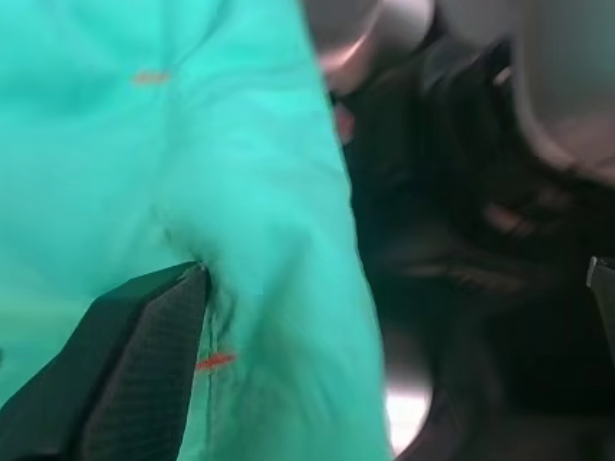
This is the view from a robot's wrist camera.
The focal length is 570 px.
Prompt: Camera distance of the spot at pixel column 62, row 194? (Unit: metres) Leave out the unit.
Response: 0.108

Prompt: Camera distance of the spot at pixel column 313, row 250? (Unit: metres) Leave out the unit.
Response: 0.101

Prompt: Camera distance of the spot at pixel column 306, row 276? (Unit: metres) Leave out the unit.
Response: 0.099

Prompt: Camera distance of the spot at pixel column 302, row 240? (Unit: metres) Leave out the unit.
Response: 0.102

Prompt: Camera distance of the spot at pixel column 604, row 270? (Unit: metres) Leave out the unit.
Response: 0.100

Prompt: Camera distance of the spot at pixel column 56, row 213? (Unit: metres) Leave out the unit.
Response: 0.107

